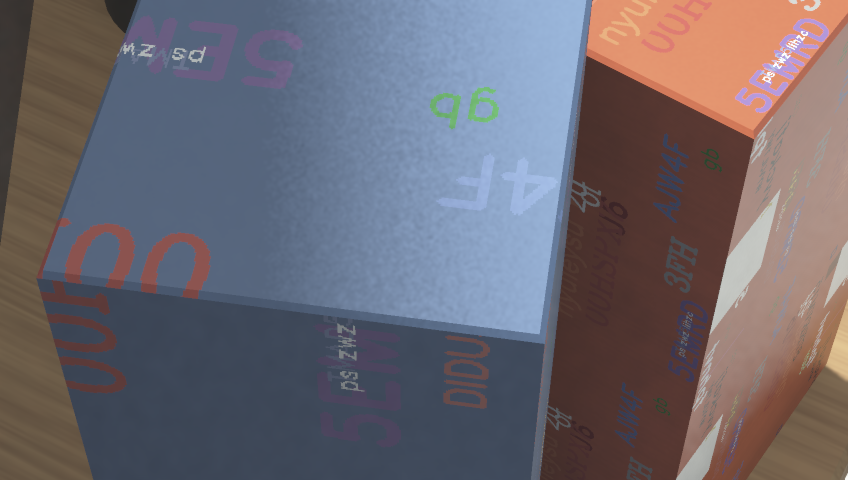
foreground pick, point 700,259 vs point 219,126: Point 219,126
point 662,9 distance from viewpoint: 11.1 inches
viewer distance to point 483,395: 9.2 inches
